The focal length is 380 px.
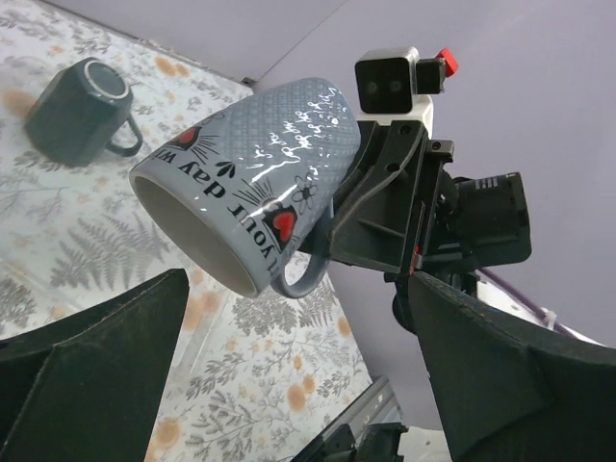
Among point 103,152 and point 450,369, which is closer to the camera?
point 450,369

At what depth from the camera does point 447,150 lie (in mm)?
247

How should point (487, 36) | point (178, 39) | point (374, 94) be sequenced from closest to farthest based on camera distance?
point (374, 94) < point (487, 36) < point (178, 39)

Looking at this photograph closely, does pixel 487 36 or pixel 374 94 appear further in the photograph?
pixel 487 36

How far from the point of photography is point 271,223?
142mm

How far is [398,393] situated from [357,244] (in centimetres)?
68.9

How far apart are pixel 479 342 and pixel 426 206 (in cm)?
17.1

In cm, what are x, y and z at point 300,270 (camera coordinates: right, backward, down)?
(0.1, -72.9, 7.0)

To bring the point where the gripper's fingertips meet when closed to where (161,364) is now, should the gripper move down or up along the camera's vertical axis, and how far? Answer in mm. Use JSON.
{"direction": "down", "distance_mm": 25}

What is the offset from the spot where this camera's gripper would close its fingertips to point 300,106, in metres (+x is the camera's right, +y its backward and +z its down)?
(0.001, -0.014, -0.073)

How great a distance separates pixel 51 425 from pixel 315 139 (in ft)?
0.427

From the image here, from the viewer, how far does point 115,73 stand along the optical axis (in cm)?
41.1

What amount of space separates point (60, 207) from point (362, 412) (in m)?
0.589

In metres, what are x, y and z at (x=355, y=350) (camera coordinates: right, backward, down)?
(0.111, -0.759, 0.234)

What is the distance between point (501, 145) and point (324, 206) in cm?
60.4

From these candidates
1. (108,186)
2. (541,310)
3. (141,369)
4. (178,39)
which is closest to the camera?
(141,369)

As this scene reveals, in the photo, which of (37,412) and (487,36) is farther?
(487,36)

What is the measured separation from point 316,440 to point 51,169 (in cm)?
51.4

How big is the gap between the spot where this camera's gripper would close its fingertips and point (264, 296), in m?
0.480

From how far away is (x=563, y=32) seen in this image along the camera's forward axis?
1.964 ft

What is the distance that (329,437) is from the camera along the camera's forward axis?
0.588 meters

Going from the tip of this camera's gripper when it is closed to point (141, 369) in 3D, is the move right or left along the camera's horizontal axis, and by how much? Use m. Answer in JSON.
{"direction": "left", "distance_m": 0.044}

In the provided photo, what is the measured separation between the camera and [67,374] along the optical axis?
0.244 ft

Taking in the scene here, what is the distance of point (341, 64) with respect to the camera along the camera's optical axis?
80.4 cm

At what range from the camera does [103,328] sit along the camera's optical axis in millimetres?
88

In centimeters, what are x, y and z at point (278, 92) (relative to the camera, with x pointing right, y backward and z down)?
(-1.0, -16.7, -6.3)

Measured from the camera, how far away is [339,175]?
0.175 meters
